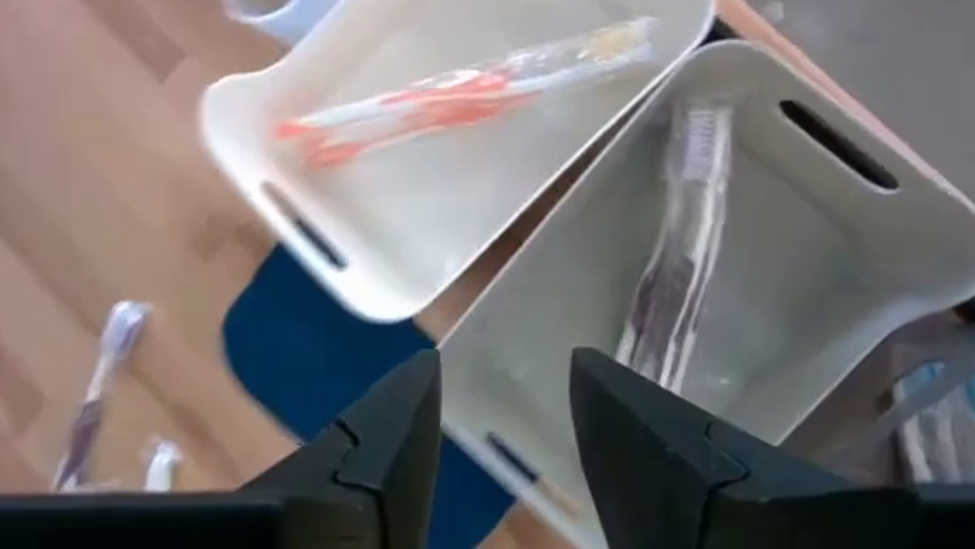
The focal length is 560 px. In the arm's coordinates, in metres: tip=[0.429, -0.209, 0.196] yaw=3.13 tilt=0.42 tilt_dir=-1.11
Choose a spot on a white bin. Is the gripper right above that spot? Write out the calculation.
White bin: at (853, 254)
Where the gripper would land: (557, 319)
Gap right in the picture ~ 0.144 m
Gap up in the picture ~ 0.034 m
Picture right, in the arm's axes = (cos(yaw), sin(yaw)) = (cos(3.13), sin(3.13)) = (-1.000, 0.012)
Picture up, in the arm's axes = (-sin(yaw), cos(yaw)) = (-0.012, -1.000)
Move = gap right * picture right + gap up * picture up = 0.144 * (-1.000, 0.012) + 0.034 * (-0.012, -1.000) = (-0.144, -0.032) m
Target = tip + move = (0.429, -0.209) + (-0.144, -0.032) = (0.285, -0.241) m
Length of the move = sqrt((-0.144)**2 + (-0.032)**2) = 0.148 m
Lined up (within 0.02 m)? 0.148 >= 0.02, so no
